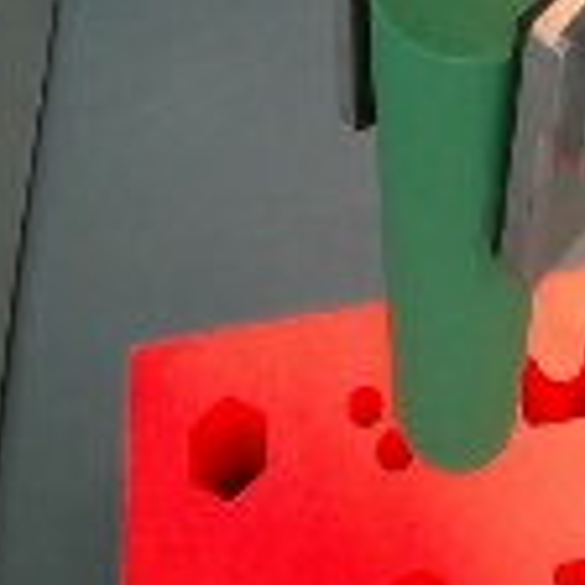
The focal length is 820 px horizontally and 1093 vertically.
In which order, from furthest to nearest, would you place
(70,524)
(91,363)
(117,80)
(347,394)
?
1. (117,80)
2. (91,363)
3. (70,524)
4. (347,394)

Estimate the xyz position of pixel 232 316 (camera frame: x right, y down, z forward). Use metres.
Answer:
(-0.029, 0.009, 0.429)

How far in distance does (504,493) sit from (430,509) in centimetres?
2.9

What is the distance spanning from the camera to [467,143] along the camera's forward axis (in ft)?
0.41

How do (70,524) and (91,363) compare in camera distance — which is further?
(91,363)

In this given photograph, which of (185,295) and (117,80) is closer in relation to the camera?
(185,295)

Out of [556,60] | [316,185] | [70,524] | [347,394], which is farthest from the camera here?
[316,185]

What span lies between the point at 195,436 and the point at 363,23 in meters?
0.23

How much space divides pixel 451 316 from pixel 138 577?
0.20 metres

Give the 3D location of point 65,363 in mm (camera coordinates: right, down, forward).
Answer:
(-112, 27, 427)

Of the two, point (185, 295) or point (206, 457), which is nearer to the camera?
point (206, 457)

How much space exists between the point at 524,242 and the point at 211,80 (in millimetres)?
404

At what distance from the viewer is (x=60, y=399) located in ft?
1.37

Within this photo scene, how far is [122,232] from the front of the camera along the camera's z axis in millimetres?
462

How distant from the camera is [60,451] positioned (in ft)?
1.33

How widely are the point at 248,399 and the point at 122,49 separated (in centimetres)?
24.9

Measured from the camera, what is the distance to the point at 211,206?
0.46 meters

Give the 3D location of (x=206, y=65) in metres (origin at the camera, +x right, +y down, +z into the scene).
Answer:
(-0.051, -0.104, 0.516)

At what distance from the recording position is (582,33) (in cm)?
10.3

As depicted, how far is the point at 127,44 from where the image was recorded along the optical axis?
1.744ft

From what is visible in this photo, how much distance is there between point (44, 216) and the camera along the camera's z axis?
47.3 cm

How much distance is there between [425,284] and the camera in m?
0.15

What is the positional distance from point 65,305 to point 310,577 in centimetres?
19.8
